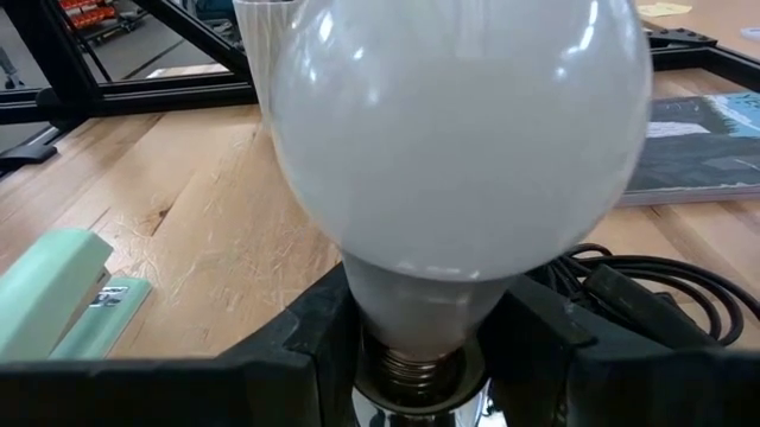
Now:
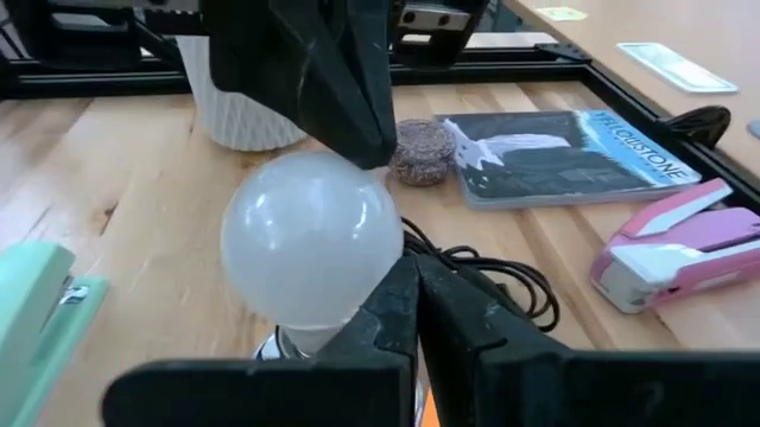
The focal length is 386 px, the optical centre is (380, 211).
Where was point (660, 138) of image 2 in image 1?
out of view
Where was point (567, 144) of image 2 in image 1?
[704, 130]
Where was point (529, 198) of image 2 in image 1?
[667, 191]
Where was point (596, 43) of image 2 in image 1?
[715, 32]
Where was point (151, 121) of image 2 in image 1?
[216, 129]
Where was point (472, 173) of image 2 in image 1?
hidden
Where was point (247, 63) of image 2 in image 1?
moved
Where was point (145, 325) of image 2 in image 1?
[183, 336]
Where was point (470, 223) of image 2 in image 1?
hidden
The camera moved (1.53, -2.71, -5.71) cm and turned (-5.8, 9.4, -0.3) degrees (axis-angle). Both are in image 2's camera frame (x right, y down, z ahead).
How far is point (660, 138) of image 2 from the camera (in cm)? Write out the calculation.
Same point in image 1: out of view, so can't triangulate
Depth by eye ≈ 39.1 cm
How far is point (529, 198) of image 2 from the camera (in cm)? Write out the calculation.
Same point in image 1: (667, 191)
Lens distortion: small
Without the rotation = (667, 191) rotated by (5.8, -9.4, 0.3) degrees = (581, 157)
Parallax in x = 581 − 529 = 52 px
Pixels from centre = 581 − 380 = 201 px
Depth = (focal length × move right − pixels from centre × move ahead) / parallax = (386 × 1.53 − 201 × (-5.71)) / 52 = (590.58 − (-1147.71)) / 52 = 1738.29 / 52 = 33.4 cm
